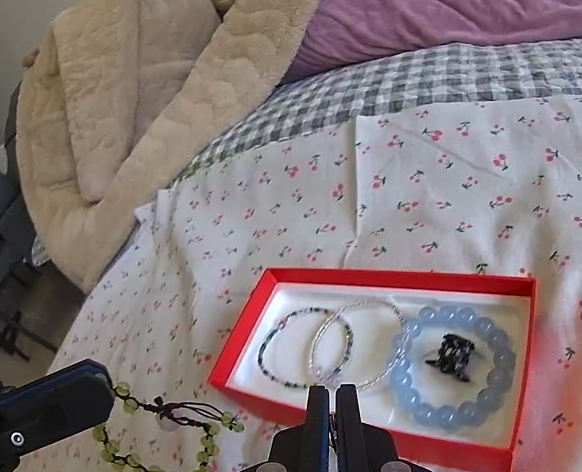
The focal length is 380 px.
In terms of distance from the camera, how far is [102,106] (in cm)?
66.7

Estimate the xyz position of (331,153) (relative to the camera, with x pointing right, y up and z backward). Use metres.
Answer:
(0.039, 0.083, -0.378)

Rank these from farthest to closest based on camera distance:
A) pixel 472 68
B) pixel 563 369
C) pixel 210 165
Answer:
pixel 210 165 → pixel 472 68 → pixel 563 369

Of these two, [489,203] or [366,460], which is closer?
[366,460]

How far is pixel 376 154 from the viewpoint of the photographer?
0.347 m

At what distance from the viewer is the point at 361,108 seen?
1.318ft

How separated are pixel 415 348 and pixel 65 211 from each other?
2.758 feet

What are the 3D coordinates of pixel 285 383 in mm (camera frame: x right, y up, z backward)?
(-4, -84, -207)

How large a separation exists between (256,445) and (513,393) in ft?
0.556

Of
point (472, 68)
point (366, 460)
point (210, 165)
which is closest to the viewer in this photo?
point (366, 460)

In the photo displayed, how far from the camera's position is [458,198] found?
0.949 feet

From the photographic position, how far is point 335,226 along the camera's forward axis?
1.127 ft

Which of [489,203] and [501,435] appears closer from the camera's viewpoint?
[501,435]

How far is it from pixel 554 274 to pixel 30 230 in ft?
4.841

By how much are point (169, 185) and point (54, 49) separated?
1.747ft

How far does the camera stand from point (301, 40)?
0.549 meters

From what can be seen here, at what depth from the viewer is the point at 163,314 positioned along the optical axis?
38.5 cm

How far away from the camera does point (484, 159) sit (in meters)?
0.291

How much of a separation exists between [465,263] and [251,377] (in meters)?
0.162

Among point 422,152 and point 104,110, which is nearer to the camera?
point 422,152

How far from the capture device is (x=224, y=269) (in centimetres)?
37.0

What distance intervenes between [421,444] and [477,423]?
2.8 centimetres

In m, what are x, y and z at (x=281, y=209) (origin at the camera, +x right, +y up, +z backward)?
(-0.010, 0.027, -0.397)
